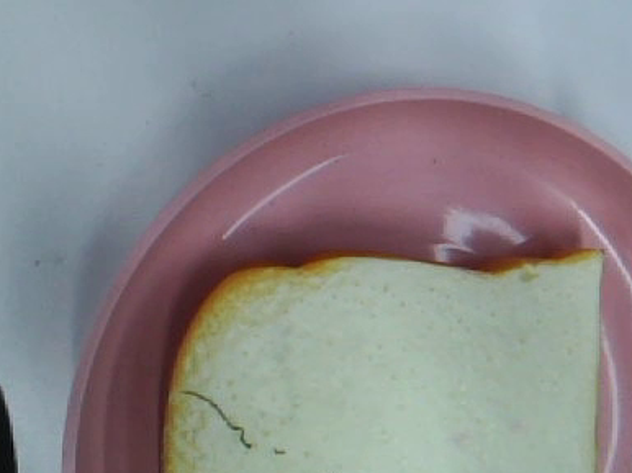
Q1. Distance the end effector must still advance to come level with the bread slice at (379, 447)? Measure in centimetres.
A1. approximately 9.7 centimetres

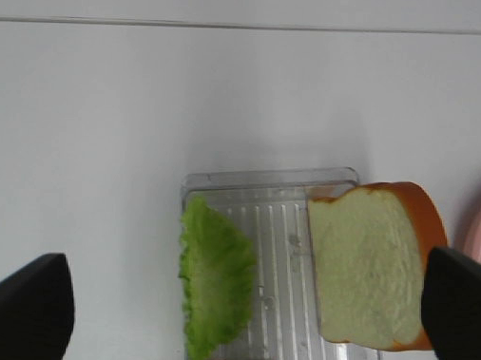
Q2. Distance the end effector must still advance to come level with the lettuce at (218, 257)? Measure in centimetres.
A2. approximately 20.7 centimetres

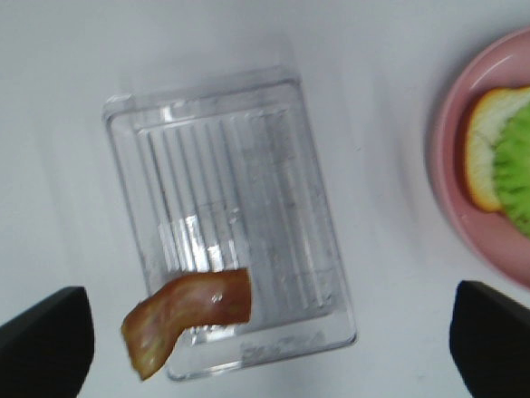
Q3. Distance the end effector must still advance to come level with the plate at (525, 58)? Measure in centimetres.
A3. approximately 25.7 centimetres

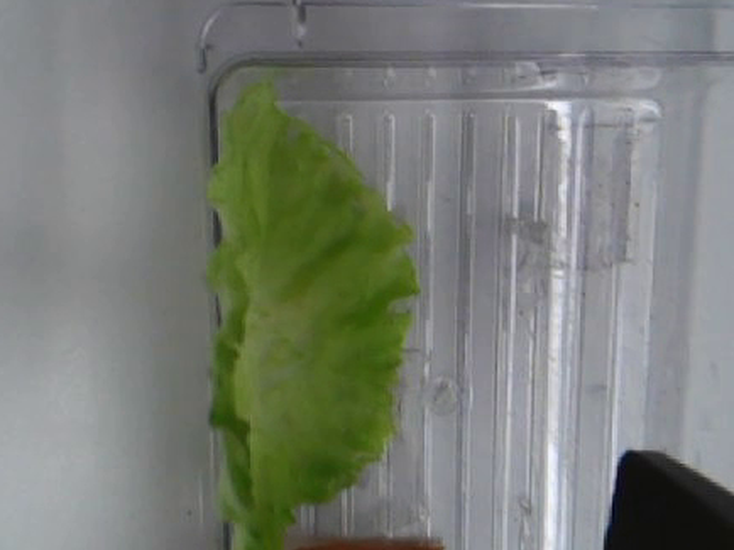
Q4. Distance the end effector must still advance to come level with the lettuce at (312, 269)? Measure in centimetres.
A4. approximately 9.8 centimetres

